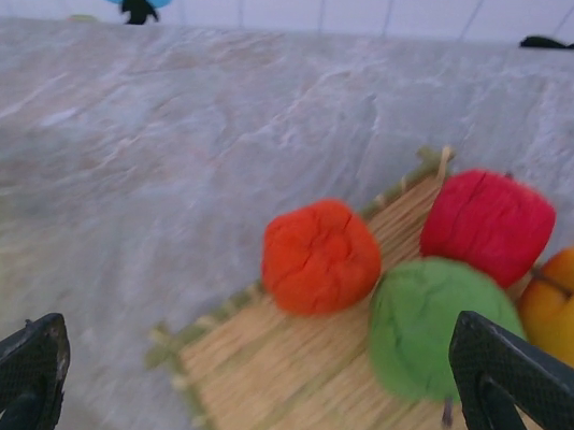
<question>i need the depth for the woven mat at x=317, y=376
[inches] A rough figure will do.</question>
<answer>Approx. 9 inches</answer>
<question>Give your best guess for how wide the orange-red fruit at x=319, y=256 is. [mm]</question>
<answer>Approx. 62 millimeters</answer>
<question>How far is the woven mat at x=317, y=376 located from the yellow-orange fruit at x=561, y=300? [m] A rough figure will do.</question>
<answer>Approx. 0.12 meters</answer>
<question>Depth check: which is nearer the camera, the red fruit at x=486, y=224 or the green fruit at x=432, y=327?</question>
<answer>The green fruit</answer>
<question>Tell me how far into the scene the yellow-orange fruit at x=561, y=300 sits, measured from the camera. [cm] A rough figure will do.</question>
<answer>Approx. 18 centimeters</answer>
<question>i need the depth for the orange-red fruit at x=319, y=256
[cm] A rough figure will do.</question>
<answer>Approx. 21 centimeters</answer>
